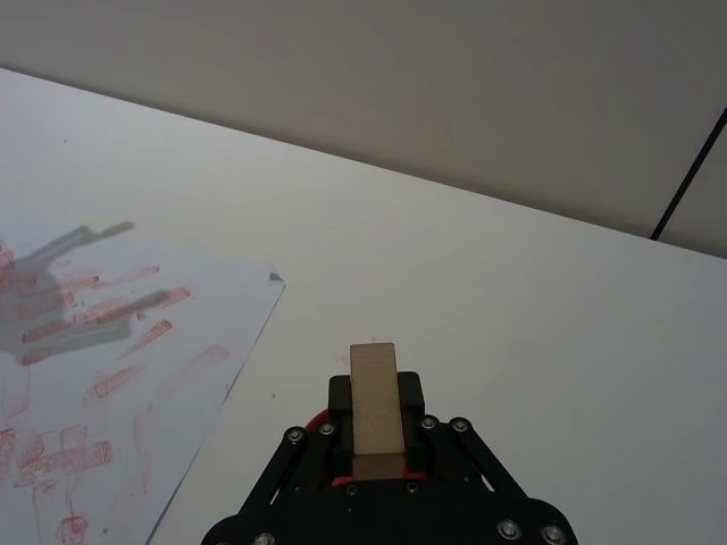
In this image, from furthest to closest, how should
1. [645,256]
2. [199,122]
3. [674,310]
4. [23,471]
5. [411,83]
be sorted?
[199,122] → [411,83] → [645,256] → [674,310] → [23,471]

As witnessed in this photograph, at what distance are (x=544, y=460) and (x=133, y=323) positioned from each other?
24.5 centimetres

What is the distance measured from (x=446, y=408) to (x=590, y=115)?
231mm

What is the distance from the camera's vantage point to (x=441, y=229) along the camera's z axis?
0.32 m

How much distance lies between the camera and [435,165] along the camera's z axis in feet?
1.27

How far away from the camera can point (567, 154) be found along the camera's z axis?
0.34 meters

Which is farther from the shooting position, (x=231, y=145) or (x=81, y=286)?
(x=231, y=145)

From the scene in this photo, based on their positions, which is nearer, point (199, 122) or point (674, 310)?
point (674, 310)

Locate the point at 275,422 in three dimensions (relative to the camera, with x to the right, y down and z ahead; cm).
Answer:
(-4.7, 7.9, 23.3)

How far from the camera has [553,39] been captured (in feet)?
0.98

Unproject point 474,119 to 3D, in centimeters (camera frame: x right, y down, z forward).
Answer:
(8.6, -12.1, 35.1)

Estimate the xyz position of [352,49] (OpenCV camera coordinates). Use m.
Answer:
(-0.011, -0.181, 0.359)

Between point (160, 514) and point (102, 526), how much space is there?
0.083ft

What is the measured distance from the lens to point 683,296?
0.28m

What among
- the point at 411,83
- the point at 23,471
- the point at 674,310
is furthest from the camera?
the point at 411,83

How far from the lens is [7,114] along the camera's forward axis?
41.0 centimetres

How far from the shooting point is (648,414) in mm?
237

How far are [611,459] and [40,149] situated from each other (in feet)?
1.55

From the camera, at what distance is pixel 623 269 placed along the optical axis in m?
0.30

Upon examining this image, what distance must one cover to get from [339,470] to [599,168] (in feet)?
0.98

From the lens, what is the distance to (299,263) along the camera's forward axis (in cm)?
29.9

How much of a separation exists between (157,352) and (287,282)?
0.286 feet

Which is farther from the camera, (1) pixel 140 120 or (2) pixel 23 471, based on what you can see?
(1) pixel 140 120
